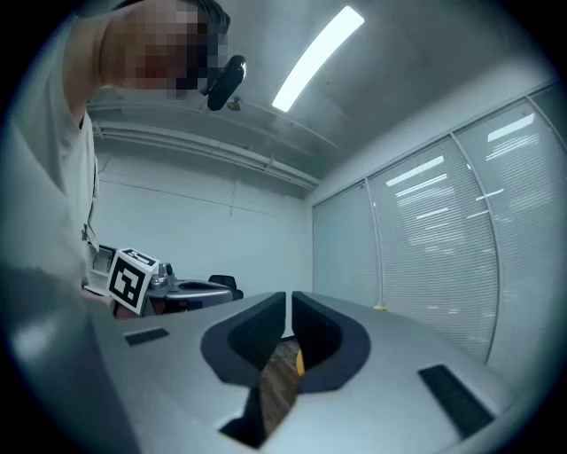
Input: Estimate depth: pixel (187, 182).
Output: around 1.76 metres
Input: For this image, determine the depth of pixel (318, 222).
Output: around 2.22 metres
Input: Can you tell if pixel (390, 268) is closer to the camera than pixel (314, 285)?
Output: yes
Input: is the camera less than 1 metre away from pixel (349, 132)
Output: no
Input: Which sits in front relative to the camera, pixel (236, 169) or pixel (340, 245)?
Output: pixel (340, 245)
